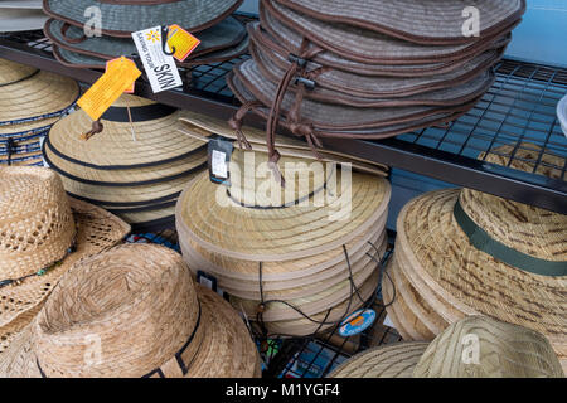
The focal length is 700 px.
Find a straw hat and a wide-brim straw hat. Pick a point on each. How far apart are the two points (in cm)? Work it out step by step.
Straw hat: at (460, 354), depth ≈ 83.1 cm
Wide-brim straw hat: at (364, 68), depth ≈ 90.4 cm
Difference across the image ≈ 37.1 cm
Depth difference = 90.4 - 83.1 = 7.3 cm
Distance = √(difference across the image² + depth difference²) = √(37.1² + 7.3²) = 37.8 cm
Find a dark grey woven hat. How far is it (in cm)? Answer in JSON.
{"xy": [127, 47], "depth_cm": 118.8}
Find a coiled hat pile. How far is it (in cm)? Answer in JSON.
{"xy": [286, 239], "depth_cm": 112.9}
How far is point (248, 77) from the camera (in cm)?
104.2
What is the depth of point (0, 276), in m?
1.18
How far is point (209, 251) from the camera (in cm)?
115.1
